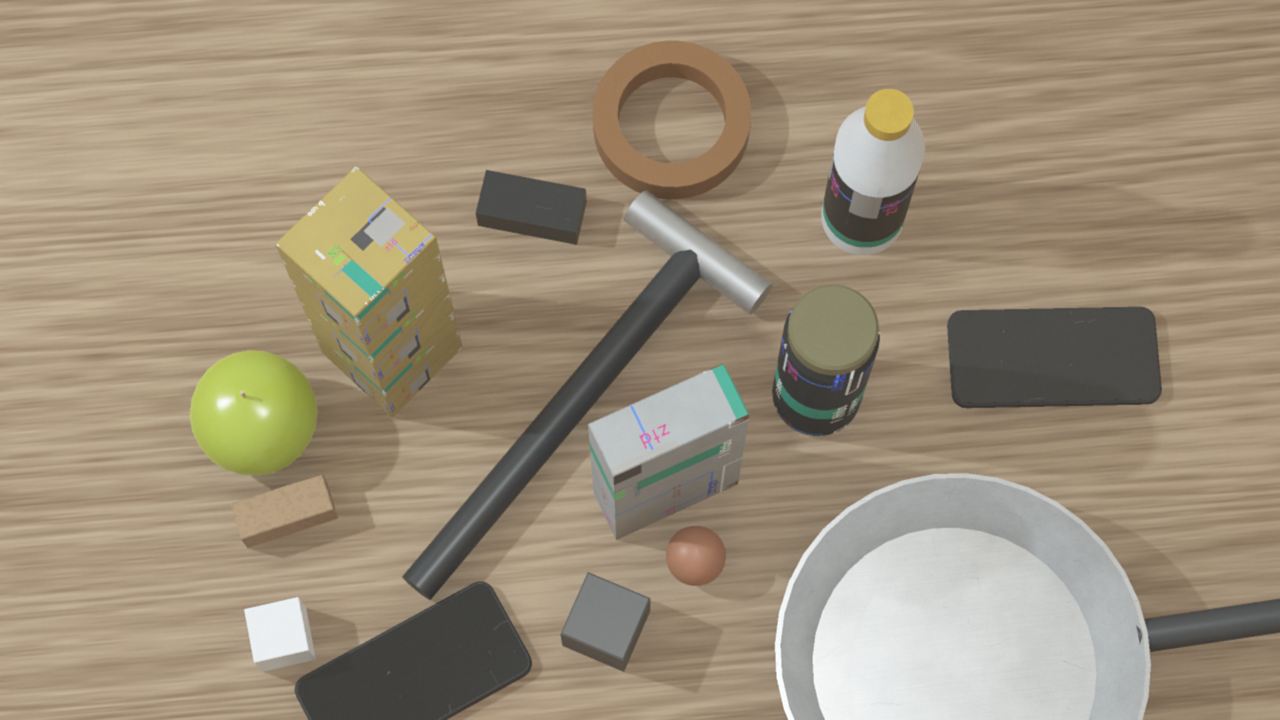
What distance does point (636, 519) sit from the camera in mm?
1513

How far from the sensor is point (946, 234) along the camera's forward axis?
5.278 feet

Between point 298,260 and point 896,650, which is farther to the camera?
point 896,650

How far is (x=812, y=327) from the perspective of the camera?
142.9 cm

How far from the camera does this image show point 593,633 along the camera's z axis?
1.480 metres

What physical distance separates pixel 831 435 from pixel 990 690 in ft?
0.658

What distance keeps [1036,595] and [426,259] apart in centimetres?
46.8

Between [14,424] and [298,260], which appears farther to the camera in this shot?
[14,424]

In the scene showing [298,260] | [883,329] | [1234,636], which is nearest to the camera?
[298,260]

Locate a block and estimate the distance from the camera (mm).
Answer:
[280, 634], 1488 mm

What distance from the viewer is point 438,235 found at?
1609 millimetres

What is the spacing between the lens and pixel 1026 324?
5.185 feet

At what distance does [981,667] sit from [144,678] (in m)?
0.550

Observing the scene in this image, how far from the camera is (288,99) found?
1.639 metres

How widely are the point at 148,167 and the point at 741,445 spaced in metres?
0.482

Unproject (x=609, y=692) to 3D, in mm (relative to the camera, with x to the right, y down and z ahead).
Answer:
(-20, 218, 1513)

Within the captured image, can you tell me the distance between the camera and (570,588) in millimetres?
1533

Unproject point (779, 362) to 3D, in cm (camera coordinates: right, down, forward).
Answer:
(9.0, 0.2, 148.9)
